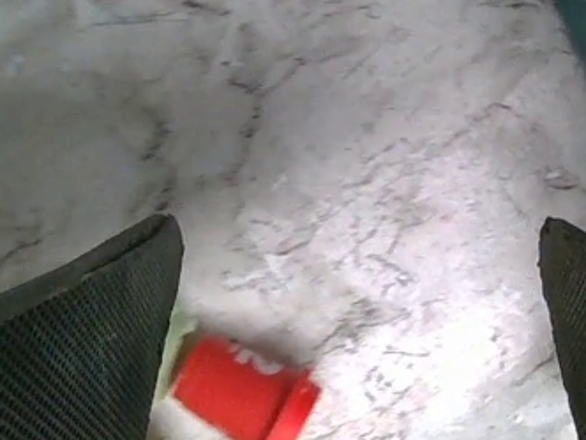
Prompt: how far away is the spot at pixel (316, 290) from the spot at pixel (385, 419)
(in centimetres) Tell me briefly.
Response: 5.5cm or so.

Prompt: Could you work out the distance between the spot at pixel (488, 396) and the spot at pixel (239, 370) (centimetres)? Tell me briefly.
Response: ~9.8cm

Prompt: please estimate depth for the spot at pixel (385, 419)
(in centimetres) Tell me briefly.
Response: Roughly 26.5cm.

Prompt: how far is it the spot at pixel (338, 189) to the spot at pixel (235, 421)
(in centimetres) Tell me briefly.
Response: approx 8.6cm

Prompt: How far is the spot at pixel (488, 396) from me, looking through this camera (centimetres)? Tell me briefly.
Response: Approximately 26.5cm.

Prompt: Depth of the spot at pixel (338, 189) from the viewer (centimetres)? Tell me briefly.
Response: Around 25.5cm.

